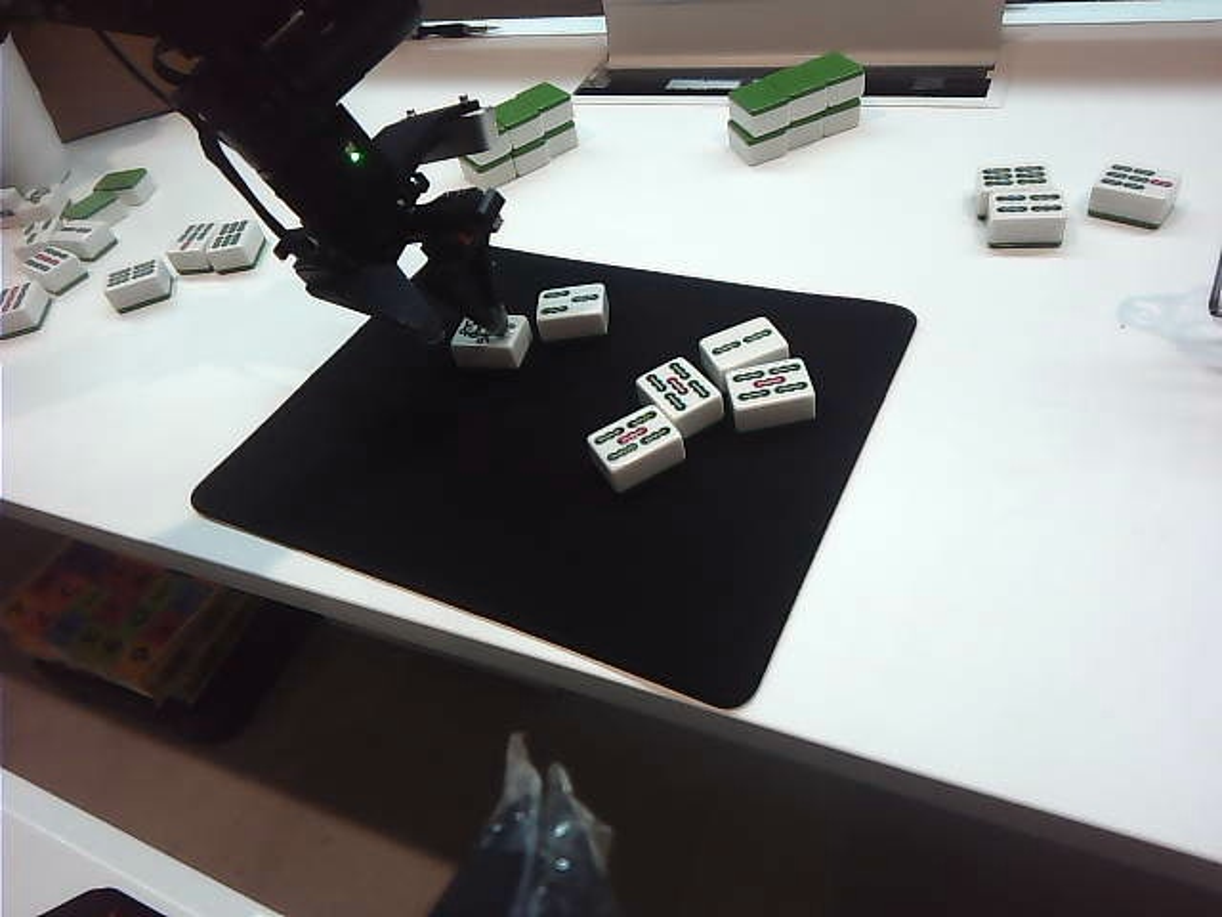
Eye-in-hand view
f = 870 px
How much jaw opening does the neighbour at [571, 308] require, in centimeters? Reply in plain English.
The neighbour at [571, 308] measures 4.7 cm across.
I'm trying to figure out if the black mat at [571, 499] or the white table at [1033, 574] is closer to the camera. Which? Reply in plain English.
Comparing the black mat at [571, 499] and the white table at [1033, 574], the smaller distance from the camera belongs to the white table.
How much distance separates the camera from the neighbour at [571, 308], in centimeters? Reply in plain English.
From the lens, the neighbour at [571, 308] is about 55.7 cm away.
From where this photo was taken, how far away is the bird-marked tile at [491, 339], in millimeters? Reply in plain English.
From the lens, the bird-marked tile at [491, 339] is about 549 mm away.
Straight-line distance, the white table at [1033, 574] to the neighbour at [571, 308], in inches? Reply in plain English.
The 3D distance between the white table at [1033, 574] and the neighbour at [571, 308] comes to 12.2 in.
